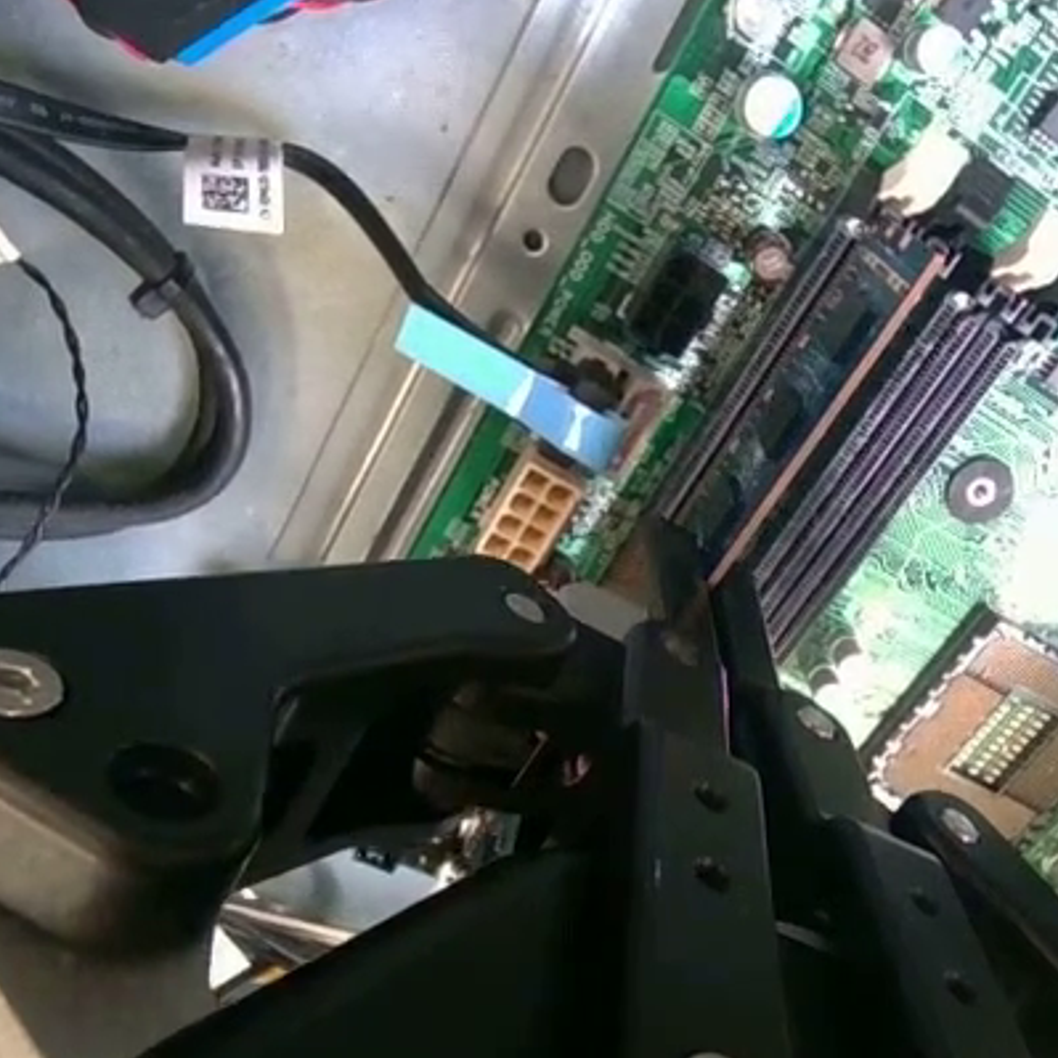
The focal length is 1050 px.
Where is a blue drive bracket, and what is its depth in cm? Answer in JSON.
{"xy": [475, 364], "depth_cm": 15.1}
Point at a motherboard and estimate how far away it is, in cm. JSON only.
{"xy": [1043, 324], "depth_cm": 15.4}
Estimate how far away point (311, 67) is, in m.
0.159
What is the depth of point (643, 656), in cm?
12.0
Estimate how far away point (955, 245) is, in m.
0.148
